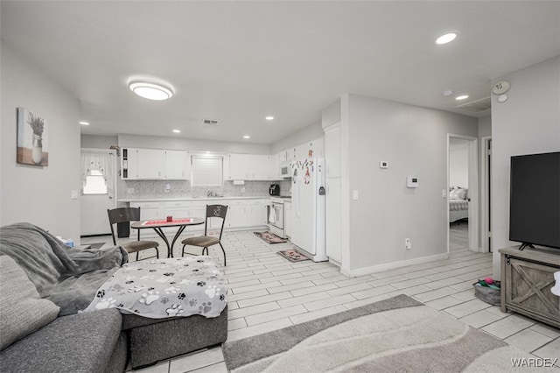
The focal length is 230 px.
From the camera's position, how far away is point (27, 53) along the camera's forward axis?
229cm

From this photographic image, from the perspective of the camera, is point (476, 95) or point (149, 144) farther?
point (149, 144)

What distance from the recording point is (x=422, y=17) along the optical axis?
5.87 ft

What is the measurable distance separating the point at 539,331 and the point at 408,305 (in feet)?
3.37

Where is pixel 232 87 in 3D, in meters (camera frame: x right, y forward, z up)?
(-0.64, 3.09, 1.32)

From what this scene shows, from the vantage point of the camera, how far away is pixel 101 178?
6000 mm

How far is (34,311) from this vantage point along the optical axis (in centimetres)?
124

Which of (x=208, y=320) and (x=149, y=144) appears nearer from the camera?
(x=208, y=320)

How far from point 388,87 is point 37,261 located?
4087 millimetres

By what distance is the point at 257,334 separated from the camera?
2.02 meters

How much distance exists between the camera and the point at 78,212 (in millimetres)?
3367

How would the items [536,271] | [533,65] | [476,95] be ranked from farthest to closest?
[476,95] > [533,65] > [536,271]

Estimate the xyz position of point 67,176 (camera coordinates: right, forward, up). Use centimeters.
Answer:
(-287, 311, 14)

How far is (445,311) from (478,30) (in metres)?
2.65

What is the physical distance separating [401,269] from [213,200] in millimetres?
4796

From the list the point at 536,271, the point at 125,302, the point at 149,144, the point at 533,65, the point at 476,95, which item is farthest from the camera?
the point at 149,144

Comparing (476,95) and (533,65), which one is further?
(476,95)

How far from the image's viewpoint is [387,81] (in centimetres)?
292

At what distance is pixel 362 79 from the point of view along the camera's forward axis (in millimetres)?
2852

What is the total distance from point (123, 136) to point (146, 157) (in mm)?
712

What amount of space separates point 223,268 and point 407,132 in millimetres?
3641

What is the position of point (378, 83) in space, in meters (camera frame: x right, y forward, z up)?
(1.27, 2.97, 1.33)

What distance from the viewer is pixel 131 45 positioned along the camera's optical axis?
2162 millimetres
